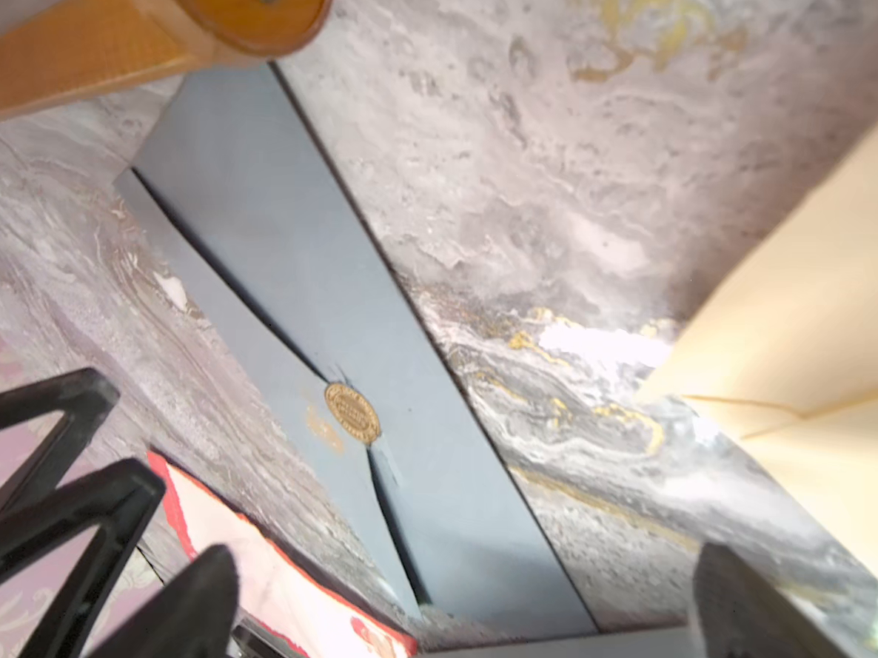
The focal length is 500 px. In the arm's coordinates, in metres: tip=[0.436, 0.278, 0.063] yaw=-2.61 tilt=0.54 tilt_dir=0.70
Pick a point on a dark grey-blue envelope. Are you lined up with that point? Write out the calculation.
Dark grey-blue envelope: pixel (287, 287)
Going straight down, the gripper lands at: (559, 407)
Error right in the image ≈ -0.099 m
Error up in the image ≈ 0.005 m
Image right, in the arm's axes = (cos(yaw), sin(yaw)) = (cos(-2.61), sin(-2.61)) = (-0.862, -0.507)
Image up, in the arm's axes = (-sin(yaw), cos(yaw)) = (0.507, -0.862)
Move = error right · image right + error up · image up = -0.099 · (-0.862, -0.507) + 0.005 · (0.507, -0.862) = (0.088, 0.046) m
New position = tip + move = (0.436, 0.278) + (0.088, 0.046) = (0.524, 0.324) m
Length of the move = √(0.088² + 0.046²) = 0.099 m
Lined up (within 0.02 m)? 0.099 ≥ 0.02, so no
